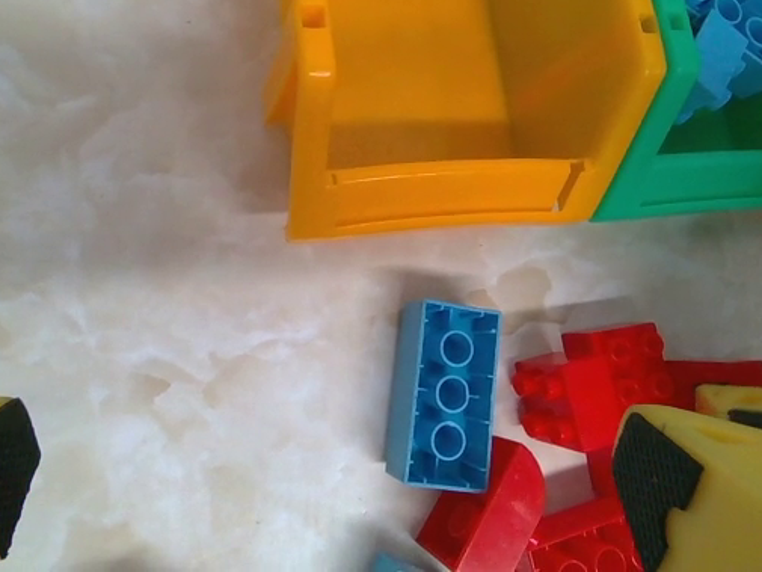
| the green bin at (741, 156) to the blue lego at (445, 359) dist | 5.8 inches |
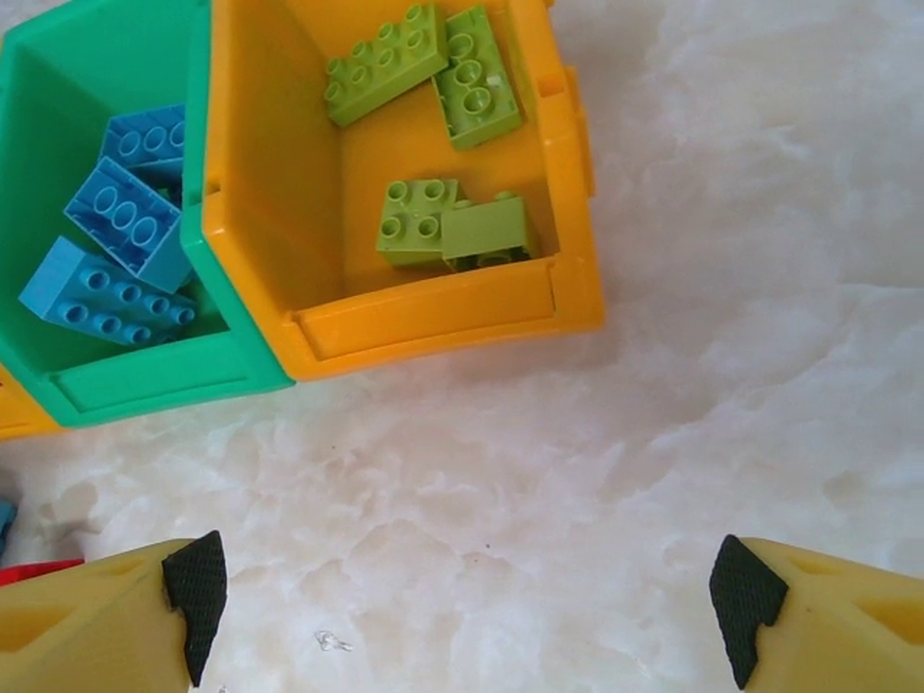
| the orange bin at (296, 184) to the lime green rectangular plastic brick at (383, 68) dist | 2.7 inches |
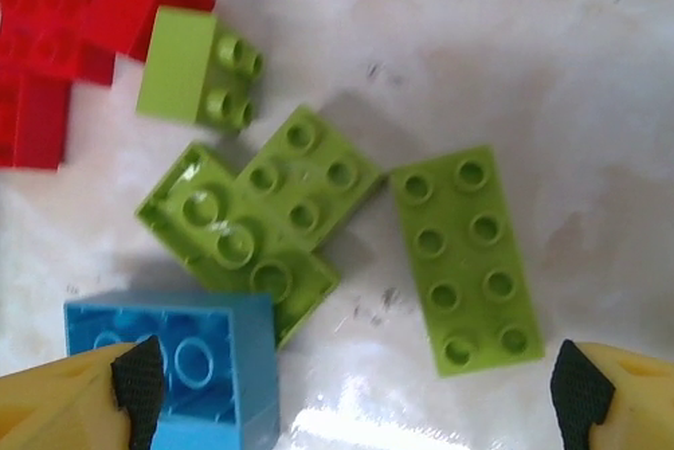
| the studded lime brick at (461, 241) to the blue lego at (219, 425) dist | 3.3 inches |
